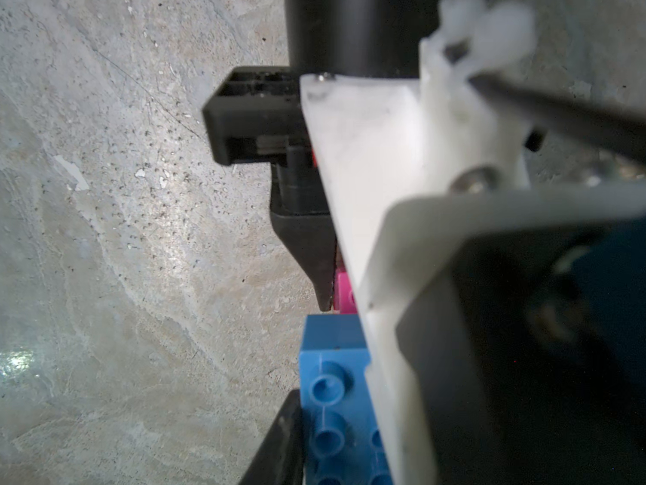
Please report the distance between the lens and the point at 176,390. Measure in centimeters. Somewhere near 19.5 cm.
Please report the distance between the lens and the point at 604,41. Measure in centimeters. Somewhere near 16.8 cm.
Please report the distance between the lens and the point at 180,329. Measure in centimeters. Somewhere near 18.9 cm.
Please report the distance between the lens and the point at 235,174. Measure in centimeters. Somewhere near 17.8 cm.
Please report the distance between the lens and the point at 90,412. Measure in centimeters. Somewhere near 19.6 cm.
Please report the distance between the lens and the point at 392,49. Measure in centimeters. Somewhere near 7.1 cm.
